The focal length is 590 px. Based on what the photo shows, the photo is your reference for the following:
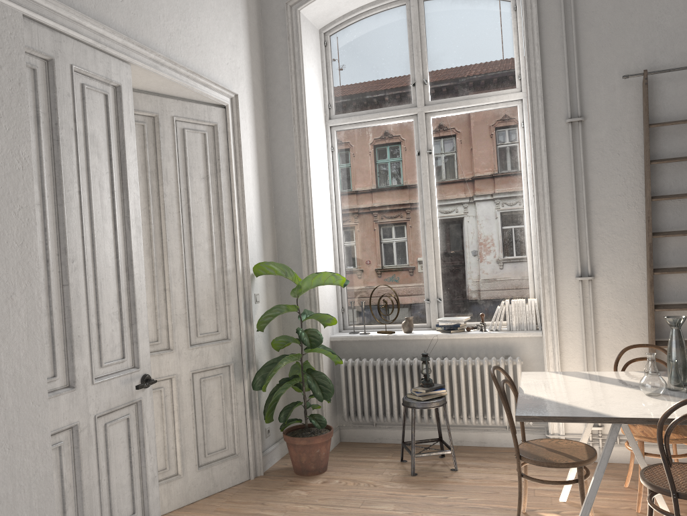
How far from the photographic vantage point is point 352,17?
17.7ft

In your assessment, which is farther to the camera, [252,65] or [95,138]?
[252,65]

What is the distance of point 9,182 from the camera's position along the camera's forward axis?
8.47 ft

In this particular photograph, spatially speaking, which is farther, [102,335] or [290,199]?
[290,199]

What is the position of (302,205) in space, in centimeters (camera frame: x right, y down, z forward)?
(-35, -48, 505)

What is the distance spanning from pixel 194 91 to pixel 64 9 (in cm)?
122

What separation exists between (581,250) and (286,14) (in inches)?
121

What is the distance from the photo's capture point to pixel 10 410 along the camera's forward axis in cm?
252

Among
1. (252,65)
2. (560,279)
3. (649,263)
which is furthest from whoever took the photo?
(252,65)

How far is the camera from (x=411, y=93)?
17.3 feet

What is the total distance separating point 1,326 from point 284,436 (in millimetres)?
2470

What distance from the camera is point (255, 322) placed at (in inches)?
185

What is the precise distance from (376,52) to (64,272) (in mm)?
3553

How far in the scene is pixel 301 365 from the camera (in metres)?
4.59

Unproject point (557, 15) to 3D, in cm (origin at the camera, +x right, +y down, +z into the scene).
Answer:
(159, -183, 440)

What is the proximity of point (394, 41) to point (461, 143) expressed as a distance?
1107 mm

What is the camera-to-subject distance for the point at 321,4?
5.08 meters

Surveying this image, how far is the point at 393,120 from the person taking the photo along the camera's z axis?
17.4ft

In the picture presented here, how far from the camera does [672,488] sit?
2.69 m

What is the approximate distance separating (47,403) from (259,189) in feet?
8.59

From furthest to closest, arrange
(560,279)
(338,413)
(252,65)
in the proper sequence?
(338,413) → (252,65) → (560,279)

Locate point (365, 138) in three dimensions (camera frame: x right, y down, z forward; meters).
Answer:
(0.20, -1.14, 5.41)

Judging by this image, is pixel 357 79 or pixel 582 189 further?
pixel 357 79
